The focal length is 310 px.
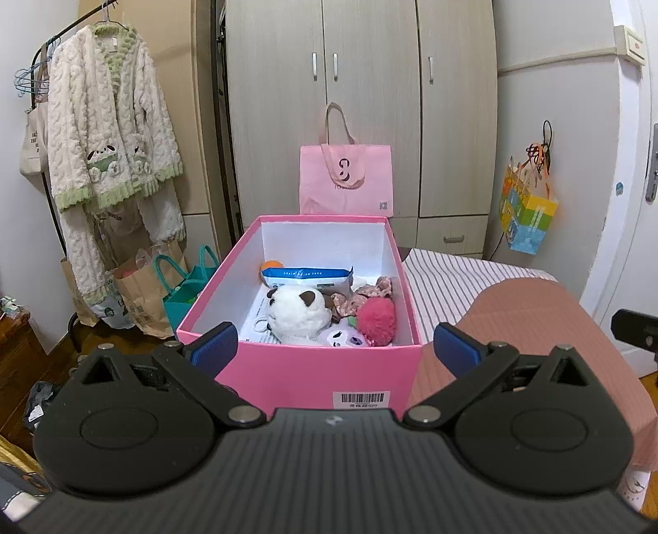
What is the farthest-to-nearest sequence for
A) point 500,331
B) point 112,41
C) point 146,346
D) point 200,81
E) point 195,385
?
point 146,346 > point 200,81 > point 112,41 > point 500,331 > point 195,385

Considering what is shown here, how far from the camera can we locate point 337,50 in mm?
913

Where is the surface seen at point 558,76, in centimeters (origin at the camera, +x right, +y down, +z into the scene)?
(70.4, -55.4, 63.7)

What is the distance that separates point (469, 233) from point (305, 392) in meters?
1.22

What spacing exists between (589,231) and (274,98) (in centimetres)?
108.8

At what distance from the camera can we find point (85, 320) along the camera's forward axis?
44.04 inches

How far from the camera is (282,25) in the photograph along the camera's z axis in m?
0.85

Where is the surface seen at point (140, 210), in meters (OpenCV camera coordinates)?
(-0.786, -0.182, 1.077)

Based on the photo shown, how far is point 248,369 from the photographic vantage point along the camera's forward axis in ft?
0.79

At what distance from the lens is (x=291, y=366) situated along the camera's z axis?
9.25 inches

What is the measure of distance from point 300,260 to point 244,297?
12.9 centimetres

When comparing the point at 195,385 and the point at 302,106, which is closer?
the point at 195,385

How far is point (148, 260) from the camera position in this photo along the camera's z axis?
1.07 meters

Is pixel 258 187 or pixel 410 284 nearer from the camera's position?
pixel 410 284

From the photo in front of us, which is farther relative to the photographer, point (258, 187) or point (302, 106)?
point (258, 187)

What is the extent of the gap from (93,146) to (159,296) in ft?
2.00

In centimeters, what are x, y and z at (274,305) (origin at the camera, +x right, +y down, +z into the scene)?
(-6.7, 6.0, 35.0)

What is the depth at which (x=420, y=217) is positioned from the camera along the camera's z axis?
3.993 ft

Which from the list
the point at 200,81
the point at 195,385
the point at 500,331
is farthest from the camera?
the point at 200,81

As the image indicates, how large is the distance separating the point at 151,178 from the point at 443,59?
1176 mm

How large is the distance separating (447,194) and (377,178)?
1.183 ft

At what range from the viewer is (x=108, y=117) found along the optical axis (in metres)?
0.72

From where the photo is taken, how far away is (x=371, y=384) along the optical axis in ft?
0.79
